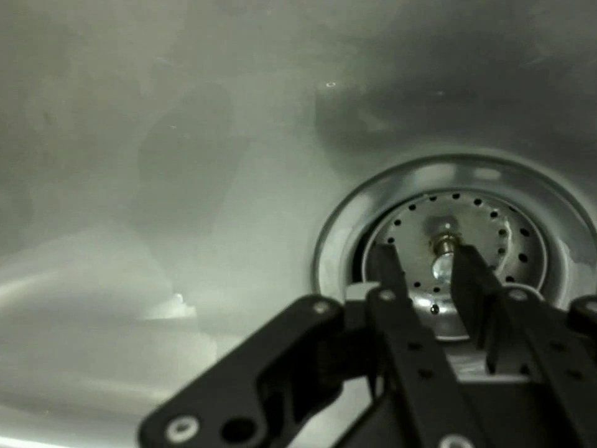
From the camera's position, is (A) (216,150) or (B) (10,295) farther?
(B) (10,295)

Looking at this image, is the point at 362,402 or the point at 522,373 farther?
the point at 362,402

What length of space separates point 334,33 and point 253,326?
5.14 inches

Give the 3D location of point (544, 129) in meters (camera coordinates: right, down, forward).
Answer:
(0.083, -0.032, 0.147)

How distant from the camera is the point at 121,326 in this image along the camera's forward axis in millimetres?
222

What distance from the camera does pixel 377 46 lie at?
0.15 metres

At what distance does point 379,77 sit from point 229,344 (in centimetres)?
13.9

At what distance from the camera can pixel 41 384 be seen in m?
0.24

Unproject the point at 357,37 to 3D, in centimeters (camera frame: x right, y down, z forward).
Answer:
(1.9, -6.0, 14.6)

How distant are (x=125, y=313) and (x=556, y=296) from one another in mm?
189

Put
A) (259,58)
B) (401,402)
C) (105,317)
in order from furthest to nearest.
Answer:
(105,317) > (259,58) > (401,402)

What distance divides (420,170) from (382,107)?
2.7cm

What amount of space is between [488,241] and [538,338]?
8.7cm

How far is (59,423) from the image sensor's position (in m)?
0.24

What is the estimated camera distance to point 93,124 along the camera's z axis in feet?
0.58

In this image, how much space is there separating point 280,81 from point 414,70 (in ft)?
0.15

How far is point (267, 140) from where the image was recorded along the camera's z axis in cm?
16.8

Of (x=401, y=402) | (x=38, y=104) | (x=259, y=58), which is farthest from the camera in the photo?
(x=38, y=104)

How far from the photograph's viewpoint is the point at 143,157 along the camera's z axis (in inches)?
7.10

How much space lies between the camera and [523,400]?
3.39 inches

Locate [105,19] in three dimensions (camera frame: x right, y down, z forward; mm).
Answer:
(-64, -68, 158)

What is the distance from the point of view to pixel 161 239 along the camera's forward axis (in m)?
0.20

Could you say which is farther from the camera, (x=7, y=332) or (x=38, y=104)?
(x=7, y=332)
